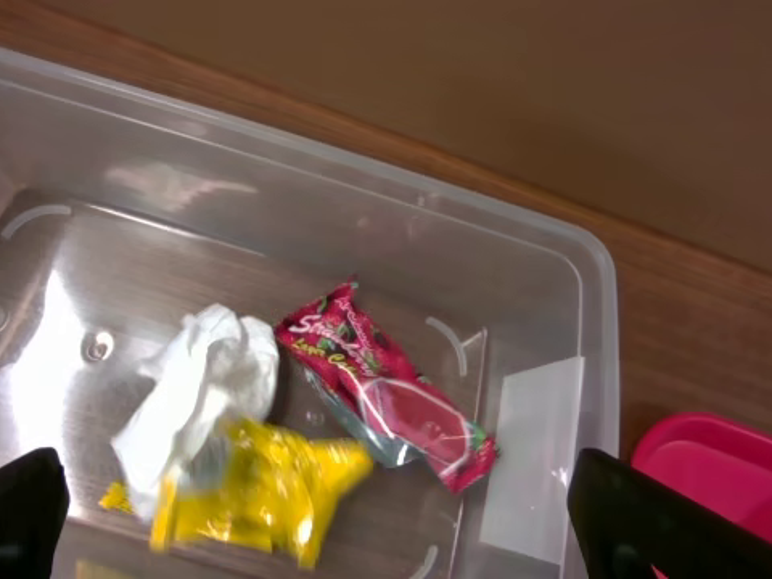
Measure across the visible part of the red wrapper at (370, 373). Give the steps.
Actual span ≈ 11.4 cm
Edge pixels: (310, 305), (468, 485)
Span in pixels = √((468 - 310)² + (485 - 305)²) = 240 px
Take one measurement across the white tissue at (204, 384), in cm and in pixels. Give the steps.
Actual span ≈ 8.8 cm
Edge pixels: (120, 460), (269, 328)
Span in pixels = √((269 - 120)² + (460 - 328)²) = 199 px
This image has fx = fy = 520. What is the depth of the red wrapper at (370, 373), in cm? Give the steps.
Depth = focal length · actual span / span in pixels = 520 · 11.4 / 240 = 24.7 cm
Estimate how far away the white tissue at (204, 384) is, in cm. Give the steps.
Depth = focal length · actual span / span in pixels = 520 · 8.8 / 199 = 23.0 cm
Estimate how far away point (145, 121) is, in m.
0.229
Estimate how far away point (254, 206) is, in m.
0.263
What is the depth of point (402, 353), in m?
0.270
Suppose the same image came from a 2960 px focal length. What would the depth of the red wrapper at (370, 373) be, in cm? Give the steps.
Depth = focal length · actual span / span in pixels = 2960 · 11.4 / 240 = 140.6 cm
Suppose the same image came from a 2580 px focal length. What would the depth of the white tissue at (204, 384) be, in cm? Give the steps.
Depth = focal length · actual span / span in pixels = 2580 · 8.8 / 199 = 114.1 cm
